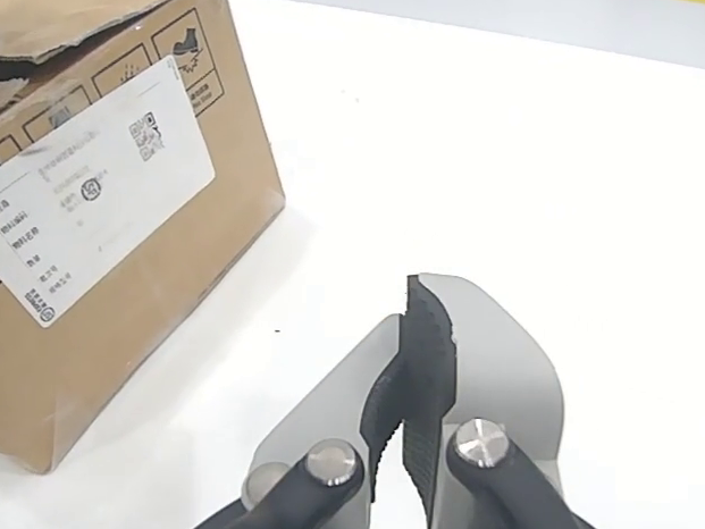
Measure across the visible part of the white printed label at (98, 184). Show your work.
Actual size ≈ 7.2 cm
Edge pixels: (54, 129), (143, 241)
Size in the image = √((143 − 54)² + (241 − 129)²) = 143 px
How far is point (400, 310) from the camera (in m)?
0.345
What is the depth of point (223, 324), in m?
0.347
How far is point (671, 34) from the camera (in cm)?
172.9
